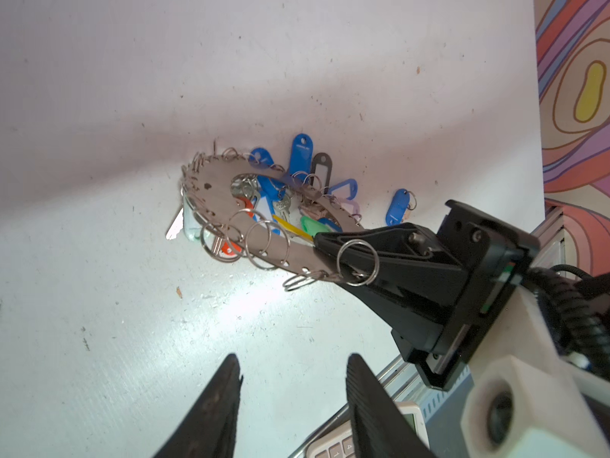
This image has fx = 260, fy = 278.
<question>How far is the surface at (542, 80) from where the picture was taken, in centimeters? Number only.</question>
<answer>52.7</answer>
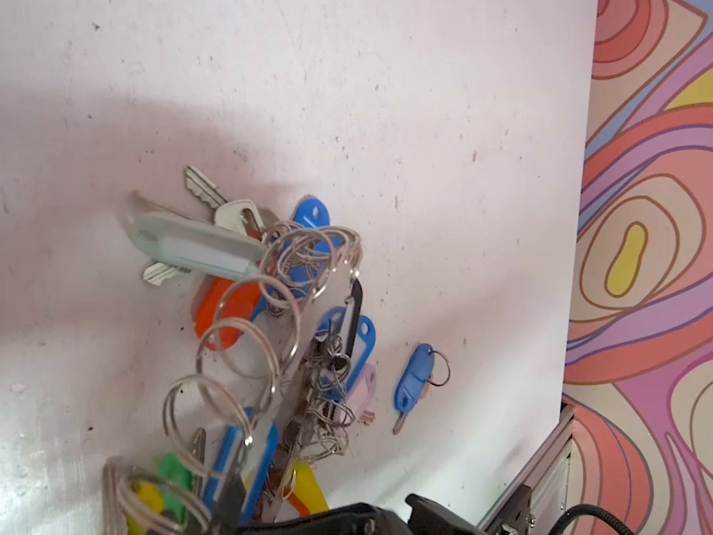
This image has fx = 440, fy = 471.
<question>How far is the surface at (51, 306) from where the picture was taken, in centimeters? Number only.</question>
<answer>12.3</answer>
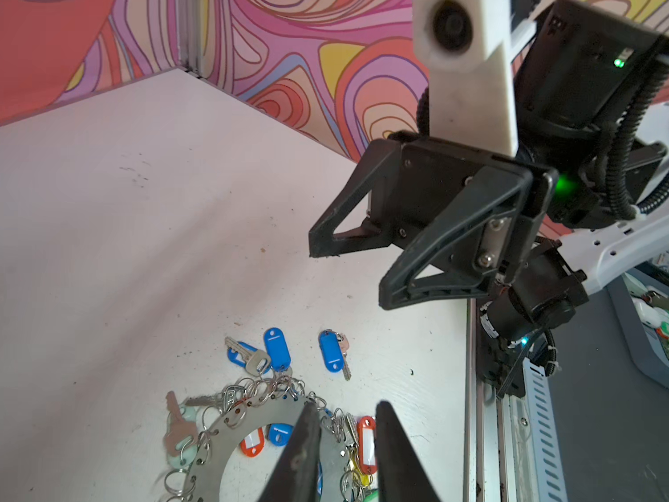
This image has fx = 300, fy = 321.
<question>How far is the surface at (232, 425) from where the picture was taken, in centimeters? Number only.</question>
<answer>28.6</answer>
